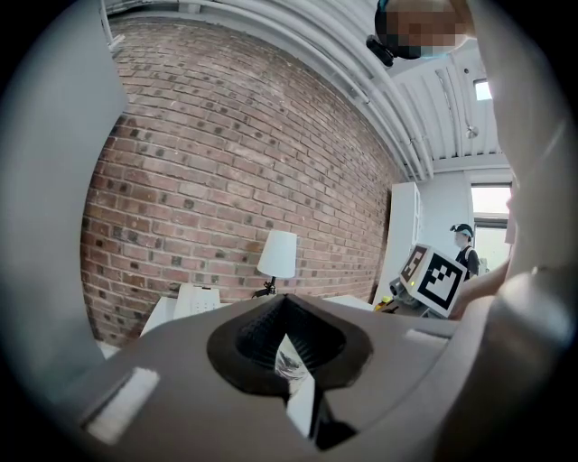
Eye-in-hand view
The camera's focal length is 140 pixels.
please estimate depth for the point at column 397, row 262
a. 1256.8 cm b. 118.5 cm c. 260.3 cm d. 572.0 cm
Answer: b.
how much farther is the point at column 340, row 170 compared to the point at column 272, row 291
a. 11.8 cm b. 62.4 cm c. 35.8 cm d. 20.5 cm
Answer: c.
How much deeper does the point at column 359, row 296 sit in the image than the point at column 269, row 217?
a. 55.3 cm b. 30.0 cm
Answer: a.
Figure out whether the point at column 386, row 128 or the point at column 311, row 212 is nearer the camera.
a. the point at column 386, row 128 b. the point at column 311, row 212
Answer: b.
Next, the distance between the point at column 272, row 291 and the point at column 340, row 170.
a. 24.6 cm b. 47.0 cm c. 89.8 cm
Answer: c.
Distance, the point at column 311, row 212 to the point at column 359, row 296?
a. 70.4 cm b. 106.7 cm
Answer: b.
